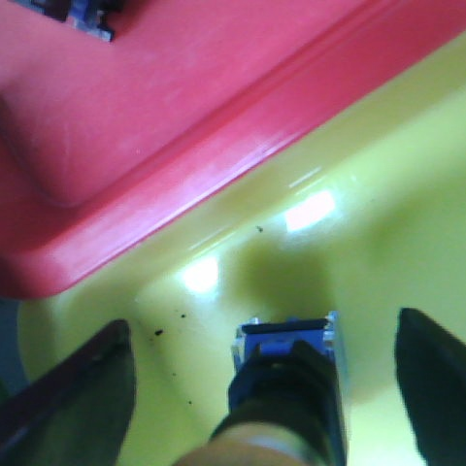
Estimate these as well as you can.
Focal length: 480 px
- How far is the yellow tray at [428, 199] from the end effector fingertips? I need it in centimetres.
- Roughly 6.8 centimeters.
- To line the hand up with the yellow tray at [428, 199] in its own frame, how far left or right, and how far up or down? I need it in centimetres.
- Right 4.8 centimeters, then up 2.6 centimeters.
